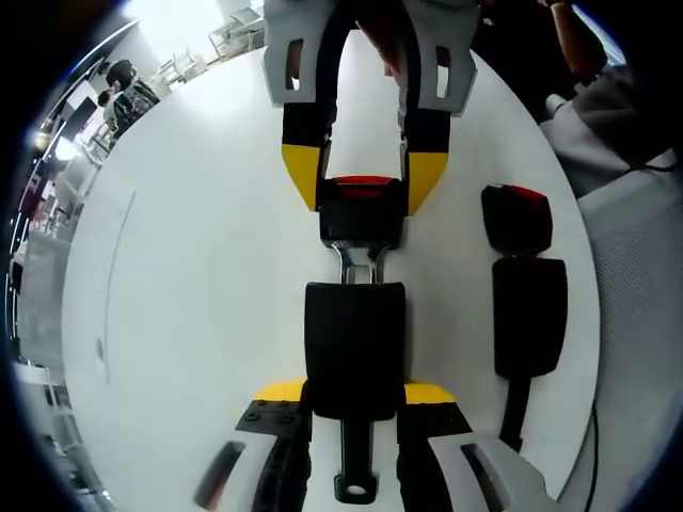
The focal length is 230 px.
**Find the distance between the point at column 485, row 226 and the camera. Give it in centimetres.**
14.2

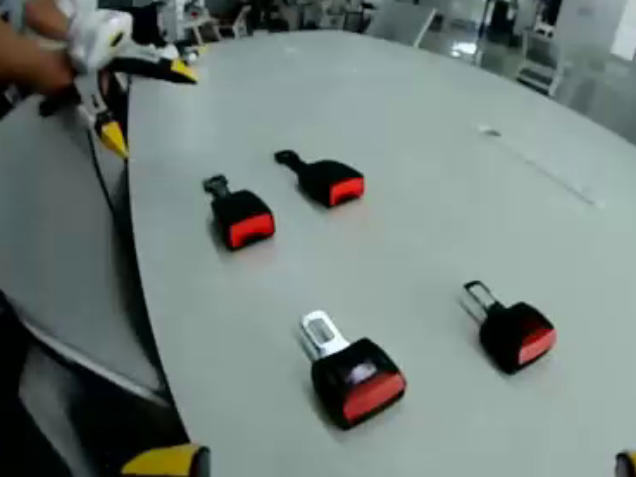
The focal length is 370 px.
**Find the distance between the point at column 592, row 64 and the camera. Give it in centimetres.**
85.3

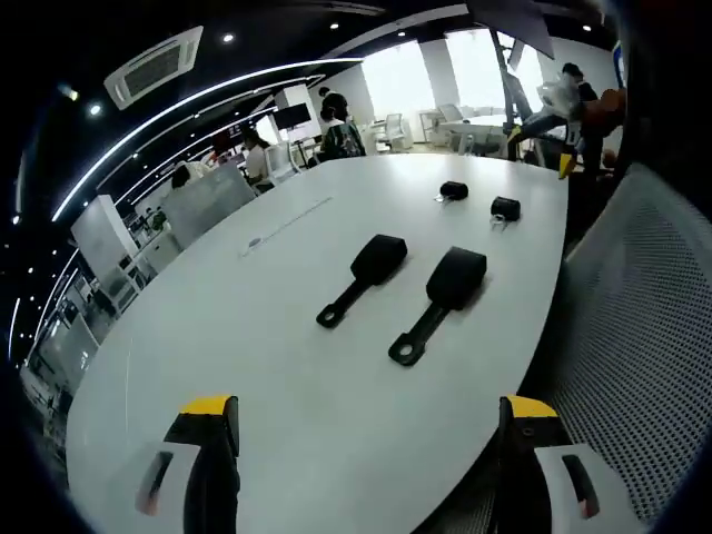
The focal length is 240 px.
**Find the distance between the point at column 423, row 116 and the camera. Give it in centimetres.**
319.5

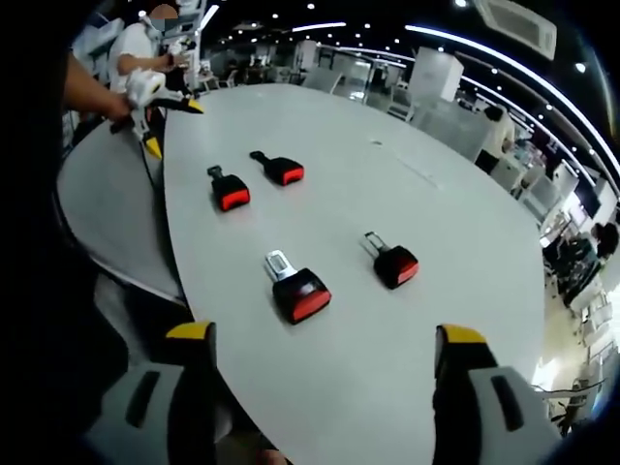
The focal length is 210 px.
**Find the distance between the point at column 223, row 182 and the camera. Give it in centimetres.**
29.2

